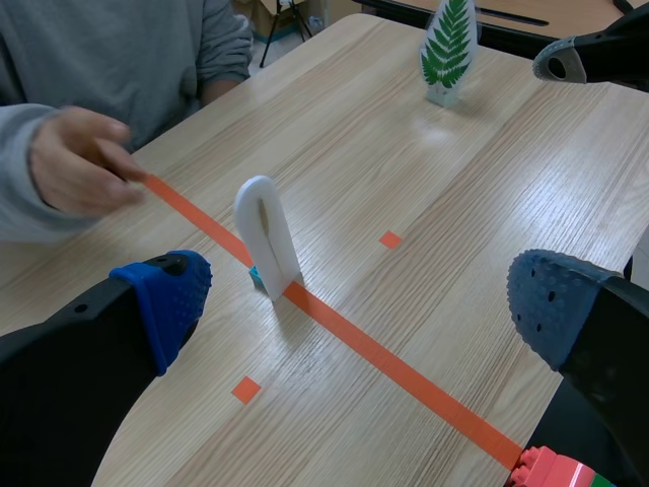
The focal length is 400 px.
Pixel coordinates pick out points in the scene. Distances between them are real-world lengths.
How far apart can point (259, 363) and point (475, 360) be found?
7.82 inches

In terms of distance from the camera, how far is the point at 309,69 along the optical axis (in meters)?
0.670

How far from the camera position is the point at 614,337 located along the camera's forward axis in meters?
0.078

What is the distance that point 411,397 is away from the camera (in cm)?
34.5

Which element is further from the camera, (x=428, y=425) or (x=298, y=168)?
(x=298, y=168)

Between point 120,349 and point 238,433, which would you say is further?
point 238,433

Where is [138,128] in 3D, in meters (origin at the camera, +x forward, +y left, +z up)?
(0.622, 0.297, 0.194)

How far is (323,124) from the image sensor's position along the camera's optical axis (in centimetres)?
58.0

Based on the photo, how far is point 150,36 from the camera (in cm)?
56.5

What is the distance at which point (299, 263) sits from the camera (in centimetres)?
44.1

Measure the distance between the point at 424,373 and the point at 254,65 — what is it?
235.1 centimetres

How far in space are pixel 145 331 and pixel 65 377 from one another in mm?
23

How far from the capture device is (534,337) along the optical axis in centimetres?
10.0

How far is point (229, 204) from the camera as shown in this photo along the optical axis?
0.504 m

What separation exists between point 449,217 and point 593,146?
0.222 m

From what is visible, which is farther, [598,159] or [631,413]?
[598,159]

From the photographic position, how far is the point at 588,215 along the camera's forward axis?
0.438m

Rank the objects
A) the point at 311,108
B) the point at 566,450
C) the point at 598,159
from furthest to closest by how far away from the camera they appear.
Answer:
the point at 311,108 → the point at 598,159 → the point at 566,450

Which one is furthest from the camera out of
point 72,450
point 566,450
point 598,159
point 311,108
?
point 311,108

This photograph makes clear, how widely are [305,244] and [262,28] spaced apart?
2.463 metres

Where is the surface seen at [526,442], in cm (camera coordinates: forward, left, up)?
(31.5, -15.9, -15.3)

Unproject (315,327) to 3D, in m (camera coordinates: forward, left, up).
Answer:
(0.393, 0.012, -0.074)

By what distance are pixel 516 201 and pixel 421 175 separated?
116mm
